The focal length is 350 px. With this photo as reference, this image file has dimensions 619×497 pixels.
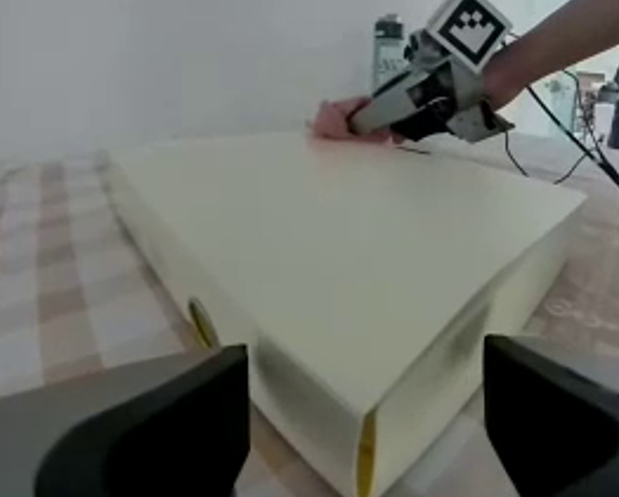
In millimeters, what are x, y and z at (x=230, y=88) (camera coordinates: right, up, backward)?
(-150, 280, -598)

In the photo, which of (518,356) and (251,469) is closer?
(518,356)

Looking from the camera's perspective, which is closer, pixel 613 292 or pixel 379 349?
pixel 379 349

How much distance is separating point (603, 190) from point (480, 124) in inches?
9.36

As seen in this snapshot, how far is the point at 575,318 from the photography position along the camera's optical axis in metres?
0.189

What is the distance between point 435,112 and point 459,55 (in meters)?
0.067

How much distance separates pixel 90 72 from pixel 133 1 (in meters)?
0.125

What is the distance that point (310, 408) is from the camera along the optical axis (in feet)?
0.331

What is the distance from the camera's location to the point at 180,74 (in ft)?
1.759

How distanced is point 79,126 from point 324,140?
15.29 inches

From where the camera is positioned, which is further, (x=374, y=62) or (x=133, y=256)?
(x=374, y=62)

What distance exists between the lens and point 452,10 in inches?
10.29

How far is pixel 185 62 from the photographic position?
53.1 cm

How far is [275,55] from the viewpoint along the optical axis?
61.9 cm

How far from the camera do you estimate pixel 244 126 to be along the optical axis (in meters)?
0.647

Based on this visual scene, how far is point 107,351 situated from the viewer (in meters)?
0.189

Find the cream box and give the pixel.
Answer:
[348,249]

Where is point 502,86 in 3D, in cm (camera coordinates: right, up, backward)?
(19.9, 16.4, -30.7)
